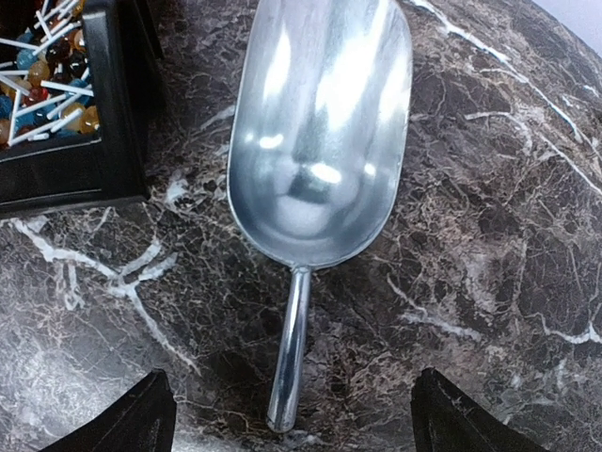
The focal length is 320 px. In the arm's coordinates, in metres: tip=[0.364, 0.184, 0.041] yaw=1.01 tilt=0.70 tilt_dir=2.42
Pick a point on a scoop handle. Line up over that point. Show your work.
Scoop handle: at (287, 380)
Spot straight below the gripper: (288, 381)
Error right in the picture ≈ 0.000 m
Error up in the picture ≈ 0.000 m
Picture right, in the arm's axes = (cos(yaw), sin(yaw)) = (cos(1.01), sin(1.01)) = (0.532, 0.847)
Picture up, in the arm's axes = (-sin(yaw), cos(yaw)) = (-0.847, 0.532)
Move = error right · picture right + error up · picture up = 0.000 · (0.532, 0.847) + 0.000 · (-0.847, 0.532) = (0.000, 0.000) m
Target = tip + move = (0.364, 0.184) + (0.000, 0.000) = (0.364, 0.184) m
Distance to move = √(0.000² + 0.000²) = 0.000 m
Already lined up (within 0.02 m)? 0.000 < 0.02, so yes
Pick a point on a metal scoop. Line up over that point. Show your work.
Metal scoop: at (321, 121)
Spot straight below the gripper: (288, 381)
Error right in the picture ≈ 0.008 m
Error up in the picture ≈ 0.088 m
Picture right, in the arm's axes = (cos(yaw), sin(yaw)) = (cos(1.01), sin(1.01)) = (0.532, 0.847)
Picture up, in the arm's axes = (-sin(yaw), cos(yaw)) = (-0.847, 0.532)
Move = error right · picture right + error up · picture up = 0.008 · (0.532, 0.847) + 0.088 · (-0.847, 0.532) = (-0.070, 0.054) m
Target = tip + move = (0.364, 0.184) + (-0.070, 0.054) = (0.294, 0.238) m
Distance to move = √((-0.070)² + 0.054²) = 0.088 m
Already lined up (within 0.02 m)? 0.088 ≥ 0.02, so no
